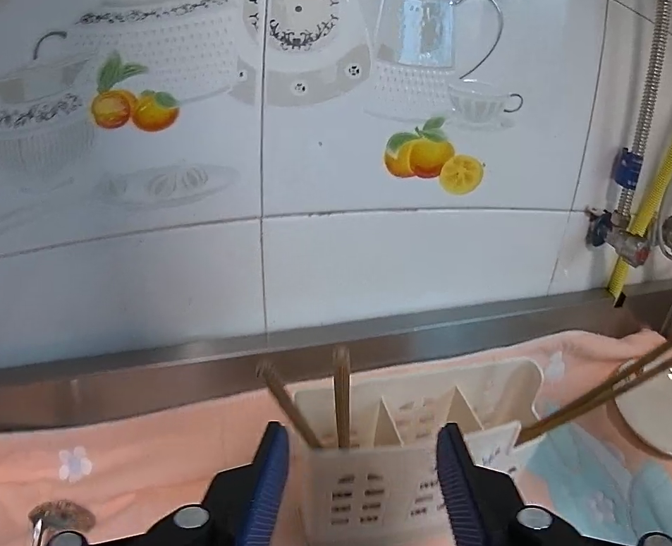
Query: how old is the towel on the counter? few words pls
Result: can't tell from a photo
Query: How far is the leaning chopsticks near [599, 395] from where the picture was taken in millimeters?
Result: 257
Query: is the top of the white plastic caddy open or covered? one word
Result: Open
Query: How far back from the lens is the holder near [401, 469] in millimeters?
Result: 253
Query: Less than 800 mm between the lens and the towel near [147, 469]? Yes or no?
Result: yes
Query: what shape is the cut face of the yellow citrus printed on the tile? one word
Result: Round
